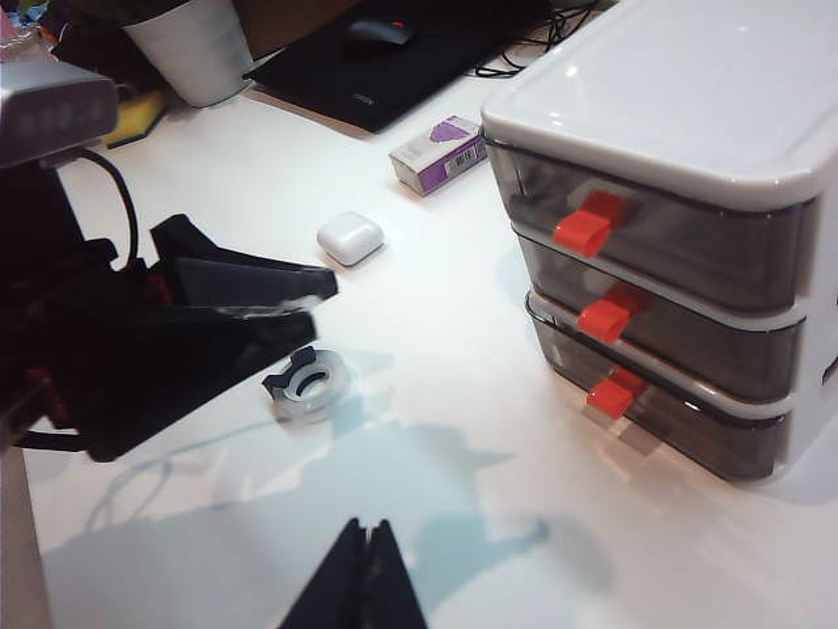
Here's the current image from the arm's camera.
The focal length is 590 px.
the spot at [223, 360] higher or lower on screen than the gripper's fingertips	Higher
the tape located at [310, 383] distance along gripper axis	24.8cm
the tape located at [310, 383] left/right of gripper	Left
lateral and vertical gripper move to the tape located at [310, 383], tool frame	7.3cm left / 16.4cm down
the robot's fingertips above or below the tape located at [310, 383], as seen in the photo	Below
